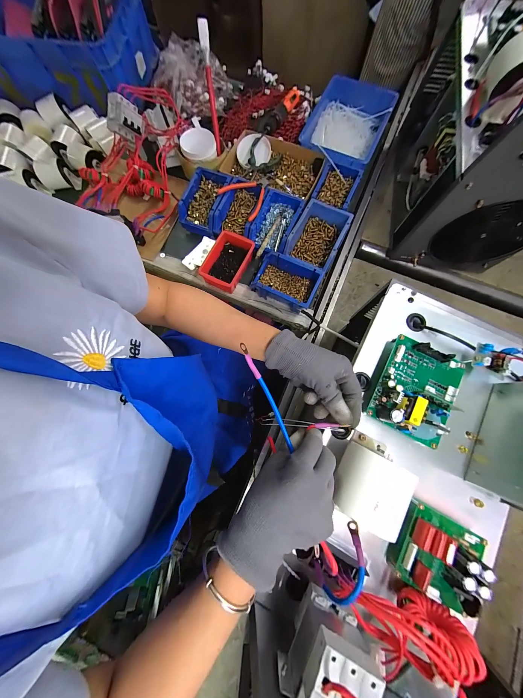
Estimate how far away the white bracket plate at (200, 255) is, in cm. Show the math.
Endpoints: (213, 239), (186, 268)
True span ≈ 10.8 cm
Span in pixels = √((213 − 186)² + (268 − 239)²) = 40 px
Focal length ≈ 220 px
Depth = focal length × true span ÷ span in pixels = 220 × 10.8 ÷ 40 = 59.4 cm
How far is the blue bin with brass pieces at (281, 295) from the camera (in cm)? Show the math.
Endpoints: (259, 268), (316, 293)
True span ≈ 16.0 cm
Span in pixels = √((316 − 259)² + (293 − 268)²) = 62 px
Depth = focal length × true span ÷ span in pixels = 220 × 16.0 ÷ 62 = 56.8 cm
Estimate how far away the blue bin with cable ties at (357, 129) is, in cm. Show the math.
Endpoints: (373, 84), (337, 164)
True span ≈ 26.5 cm
Span in pixels = √((373 − 337)² + (164 − 84)²) = 88 px
Depth = focal length × true span ÷ span in pixels = 220 × 26.5 ÷ 88 = 66.2 cm
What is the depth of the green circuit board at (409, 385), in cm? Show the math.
Endpoints: (430, 344), (393, 428)
True span ≈ 12.4 cm
Span in pixels = √((430 − 393)² + (428 − 344)²) = 92 px
Depth = focal length × true span ÷ span in pixels = 220 × 12.4 ÷ 92 = 29.7 cm
